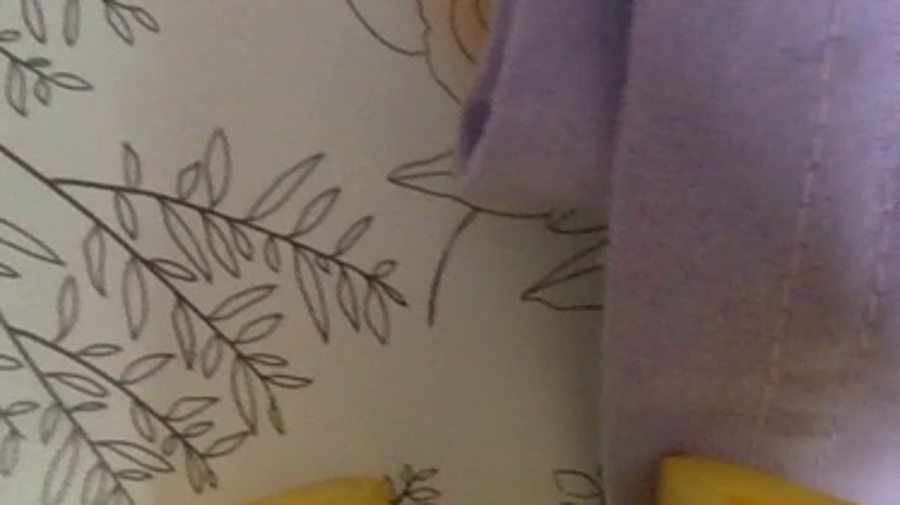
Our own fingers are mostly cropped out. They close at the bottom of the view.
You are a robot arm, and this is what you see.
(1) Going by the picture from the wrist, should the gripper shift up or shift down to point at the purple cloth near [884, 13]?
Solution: up
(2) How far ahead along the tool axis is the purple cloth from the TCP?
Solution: 0.8 centimeters
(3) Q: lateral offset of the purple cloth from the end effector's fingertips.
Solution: 3.1 centimeters to the right
